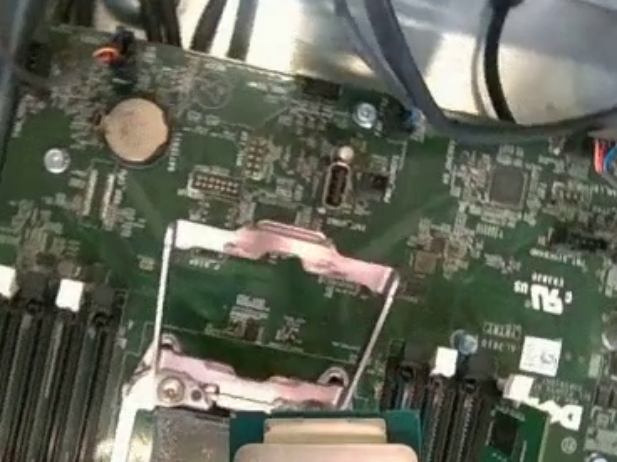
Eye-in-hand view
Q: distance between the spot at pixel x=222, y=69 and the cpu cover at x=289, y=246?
I'd say 2.4 in.
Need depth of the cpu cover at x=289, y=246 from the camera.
The camera is 8.4 in from the cpu cover at x=289, y=246.
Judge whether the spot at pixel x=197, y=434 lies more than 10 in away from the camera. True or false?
false
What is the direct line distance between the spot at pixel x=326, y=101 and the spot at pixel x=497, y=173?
It comes to 2.4 in.
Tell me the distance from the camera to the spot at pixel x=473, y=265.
I'd estimate 8.8 in.
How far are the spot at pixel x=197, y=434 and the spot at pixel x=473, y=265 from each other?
approx 4.2 in
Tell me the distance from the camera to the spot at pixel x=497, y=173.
The depth is 8.9 in.
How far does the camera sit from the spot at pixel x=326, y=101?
I'd estimate 8.6 in.
